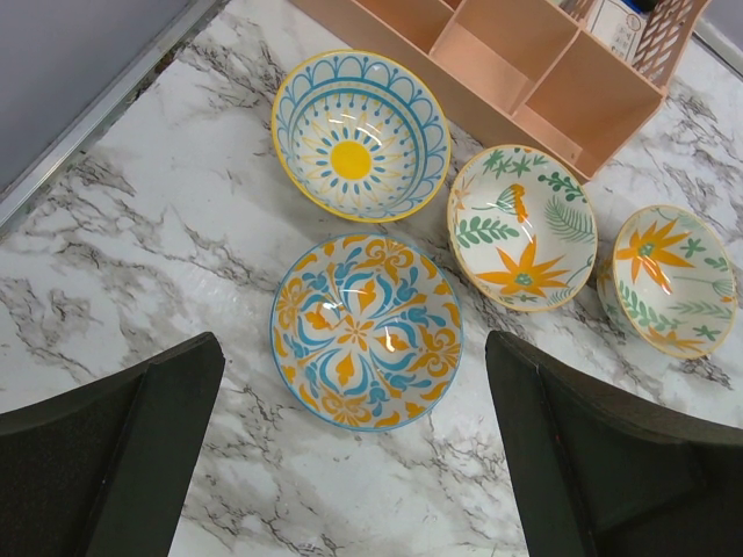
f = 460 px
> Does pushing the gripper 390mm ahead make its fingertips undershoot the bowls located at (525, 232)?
No.
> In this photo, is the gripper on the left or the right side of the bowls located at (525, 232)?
Left.
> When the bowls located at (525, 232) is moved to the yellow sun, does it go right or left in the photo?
Left.
